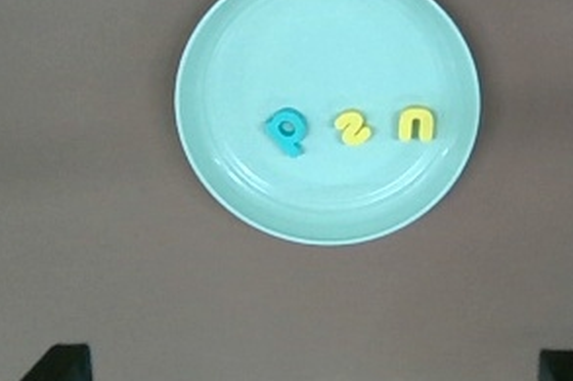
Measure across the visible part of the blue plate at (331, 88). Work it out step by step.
Real size ~ 19.8 cm
Edge pixels: (175, 102), (478, 102)
Size in pixels = 478 - 175 = 303 px
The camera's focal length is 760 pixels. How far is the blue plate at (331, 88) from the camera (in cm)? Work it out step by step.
Distance from the camera = focal length * real size / size in pixels = 760 * 19.8 / 303 = 49.7 cm
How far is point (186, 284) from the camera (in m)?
0.56
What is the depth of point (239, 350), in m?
0.58
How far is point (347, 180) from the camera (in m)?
0.53
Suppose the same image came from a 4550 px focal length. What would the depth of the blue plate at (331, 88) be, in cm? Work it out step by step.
Distance from the camera = focal length * real size / size in pixels = 4550 * 19.8 / 303 = 297.3 cm
